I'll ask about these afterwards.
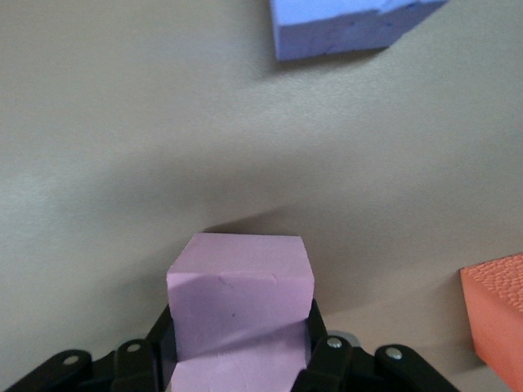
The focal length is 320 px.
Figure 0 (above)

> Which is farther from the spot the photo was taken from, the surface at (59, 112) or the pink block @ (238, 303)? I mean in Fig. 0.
The surface at (59, 112)
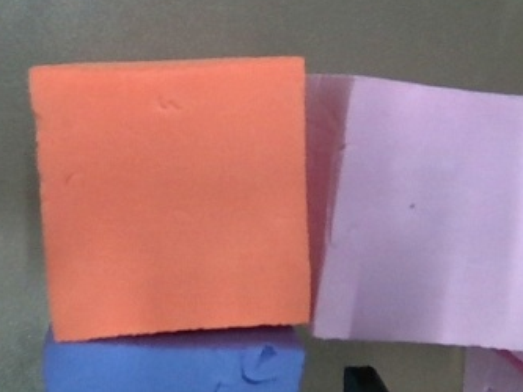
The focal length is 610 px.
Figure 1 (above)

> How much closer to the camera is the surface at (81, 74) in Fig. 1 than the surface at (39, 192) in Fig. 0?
6.3 cm
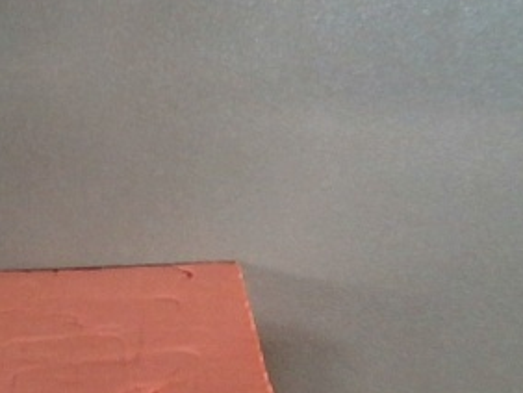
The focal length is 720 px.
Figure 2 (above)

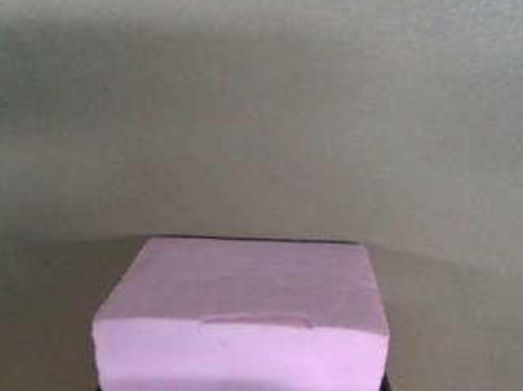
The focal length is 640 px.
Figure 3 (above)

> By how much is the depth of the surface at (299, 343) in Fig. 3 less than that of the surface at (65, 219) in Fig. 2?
2.5 cm
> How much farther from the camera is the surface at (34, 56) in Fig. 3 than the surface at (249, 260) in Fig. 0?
3.5 cm
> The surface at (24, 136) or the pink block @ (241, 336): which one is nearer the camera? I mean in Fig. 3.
The pink block @ (241, 336)
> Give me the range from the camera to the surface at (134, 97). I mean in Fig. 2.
14.8 cm
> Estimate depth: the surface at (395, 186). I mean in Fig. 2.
16.6 cm
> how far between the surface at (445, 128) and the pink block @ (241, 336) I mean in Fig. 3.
8.7 cm
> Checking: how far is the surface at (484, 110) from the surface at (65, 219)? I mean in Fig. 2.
9.4 cm
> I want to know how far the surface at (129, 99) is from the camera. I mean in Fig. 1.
12.6 cm
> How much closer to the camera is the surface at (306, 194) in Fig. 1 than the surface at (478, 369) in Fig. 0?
5.6 cm
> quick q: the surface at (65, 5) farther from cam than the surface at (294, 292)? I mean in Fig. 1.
Yes
